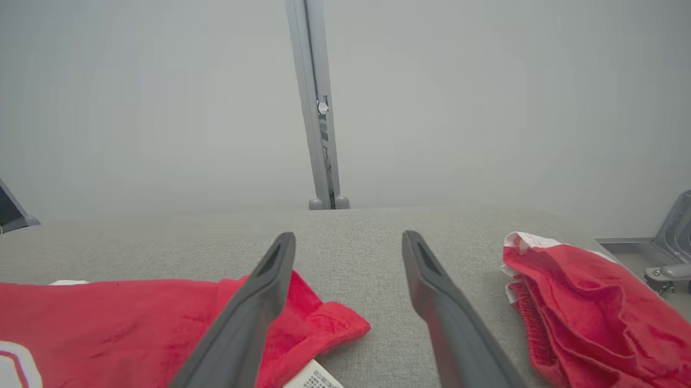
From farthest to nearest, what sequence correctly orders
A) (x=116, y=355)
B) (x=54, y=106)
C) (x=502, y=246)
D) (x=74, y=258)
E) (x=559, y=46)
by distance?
(x=54, y=106) → (x=559, y=46) → (x=74, y=258) → (x=502, y=246) → (x=116, y=355)

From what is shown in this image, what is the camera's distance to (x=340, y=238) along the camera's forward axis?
0.359 m

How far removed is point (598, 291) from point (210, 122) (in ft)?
2.495

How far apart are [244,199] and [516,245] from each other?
0.698 metres

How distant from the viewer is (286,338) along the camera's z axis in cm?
18.4

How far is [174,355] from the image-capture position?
17.2cm

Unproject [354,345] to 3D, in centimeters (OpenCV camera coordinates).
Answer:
(0.8, 10.8, 22.2)

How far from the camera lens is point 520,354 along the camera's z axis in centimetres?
20.6

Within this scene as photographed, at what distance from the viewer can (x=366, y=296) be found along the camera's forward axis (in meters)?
0.265

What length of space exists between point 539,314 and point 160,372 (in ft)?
0.902

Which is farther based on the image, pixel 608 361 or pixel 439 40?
pixel 439 40

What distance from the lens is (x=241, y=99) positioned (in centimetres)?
62.8

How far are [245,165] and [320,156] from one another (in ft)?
0.667

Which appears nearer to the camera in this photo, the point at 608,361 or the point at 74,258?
the point at 608,361

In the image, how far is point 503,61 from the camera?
55.8 centimetres

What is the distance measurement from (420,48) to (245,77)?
1.287 ft

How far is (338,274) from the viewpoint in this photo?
0.296m

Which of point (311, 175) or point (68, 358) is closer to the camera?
point (68, 358)

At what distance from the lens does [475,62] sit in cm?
56.3

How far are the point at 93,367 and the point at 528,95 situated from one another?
2.675 ft

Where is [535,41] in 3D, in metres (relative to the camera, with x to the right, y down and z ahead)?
(0.395, -0.362, 0.532)

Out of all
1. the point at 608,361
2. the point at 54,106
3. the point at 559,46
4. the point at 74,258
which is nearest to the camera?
the point at 608,361

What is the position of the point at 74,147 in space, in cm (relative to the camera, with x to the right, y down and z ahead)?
(-74.5, -18.9, 70.6)
